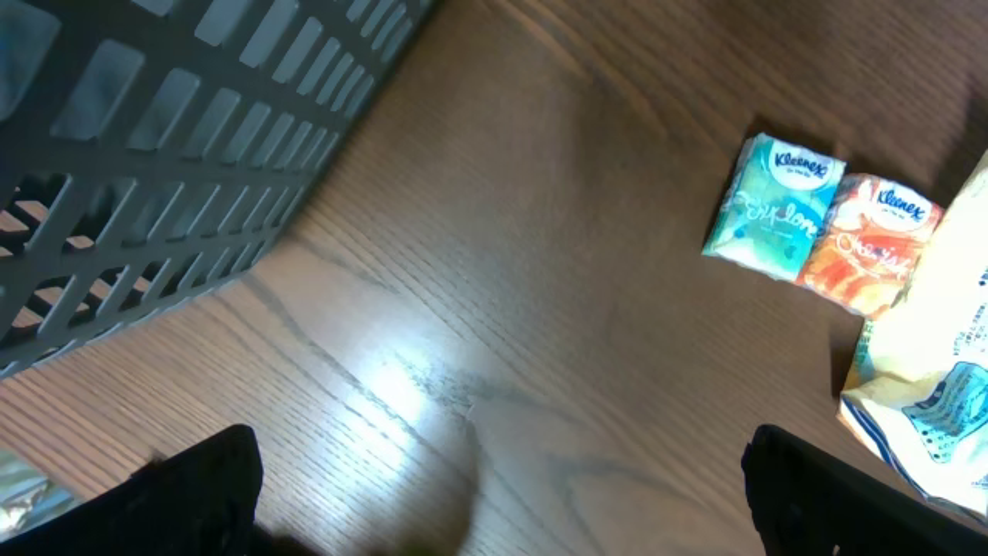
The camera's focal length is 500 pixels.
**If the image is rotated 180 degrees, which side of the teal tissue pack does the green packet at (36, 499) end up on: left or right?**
Right

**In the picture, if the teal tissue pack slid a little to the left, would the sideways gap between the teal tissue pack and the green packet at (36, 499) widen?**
No

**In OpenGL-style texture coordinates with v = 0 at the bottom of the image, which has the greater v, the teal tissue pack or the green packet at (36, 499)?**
The teal tissue pack

